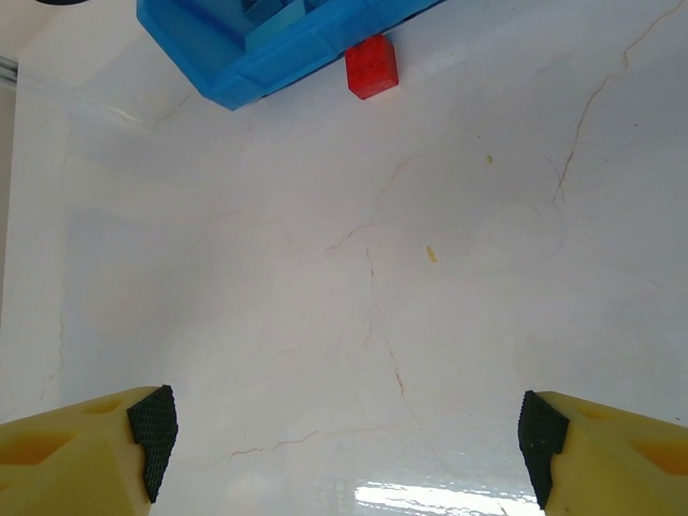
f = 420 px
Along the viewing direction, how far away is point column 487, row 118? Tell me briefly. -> From the lens, point column 487, row 118 is about 10.4 in away.
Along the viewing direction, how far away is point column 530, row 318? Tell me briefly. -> From the lens, point column 530, row 318 is about 9.3 in away.
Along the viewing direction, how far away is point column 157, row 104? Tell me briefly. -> From the lens, point column 157, row 104 is about 18.7 in away.
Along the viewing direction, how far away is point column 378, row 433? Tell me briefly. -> From the lens, point column 378, row 433 is about 11.0 in away.
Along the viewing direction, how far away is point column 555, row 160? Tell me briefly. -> From the lens, point column 555, row 160 is about 9.4 in away.
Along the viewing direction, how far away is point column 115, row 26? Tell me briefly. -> From the lens, point column 115, row 26 is about 21.8 in away.
